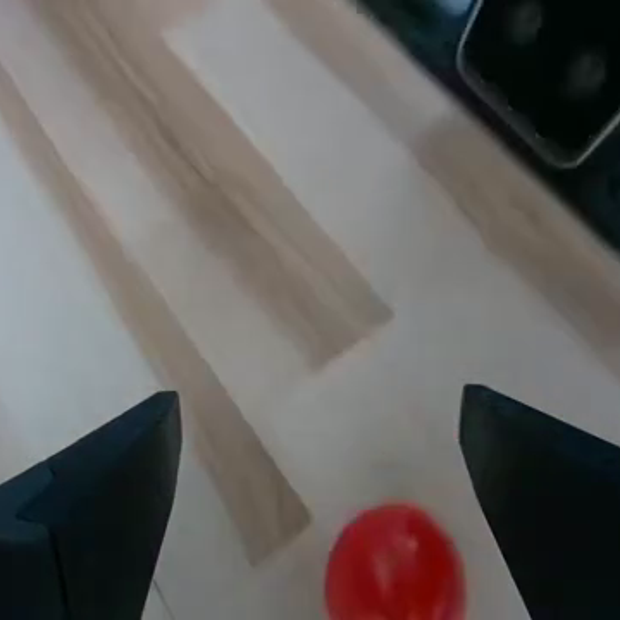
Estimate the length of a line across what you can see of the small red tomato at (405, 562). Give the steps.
Actual size ≈ 2.3 cm
Endpoints: (329, 562), (458, 562)
Size in the image = 458 - 329 = 129 px
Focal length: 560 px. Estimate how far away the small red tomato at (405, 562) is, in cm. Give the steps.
Depth = focal length · actual size / size in the image = 560 · 2.3 / 129 = 10.0 cm
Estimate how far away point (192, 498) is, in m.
0.121
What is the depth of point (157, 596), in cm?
11.5
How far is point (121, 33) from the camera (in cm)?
17.0
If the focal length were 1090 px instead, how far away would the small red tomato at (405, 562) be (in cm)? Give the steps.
Depth = focal length · actual size / size in the image = 1090 · 2.3 / 129 = 19.4 cm
